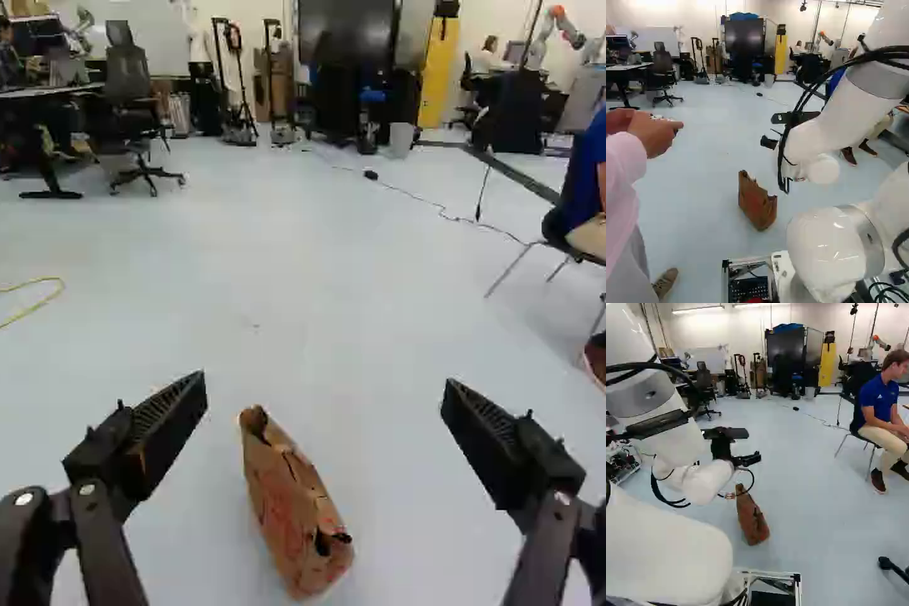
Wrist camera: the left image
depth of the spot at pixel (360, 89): 415 cm.
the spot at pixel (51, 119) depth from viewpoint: 353 cm.
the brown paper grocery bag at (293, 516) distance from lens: 63 cm.
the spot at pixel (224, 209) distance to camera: 265 cm.
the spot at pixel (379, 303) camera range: 160 cm.
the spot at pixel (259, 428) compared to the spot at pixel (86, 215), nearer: The spot at pixel (259, 428).
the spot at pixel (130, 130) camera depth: 230 cm.
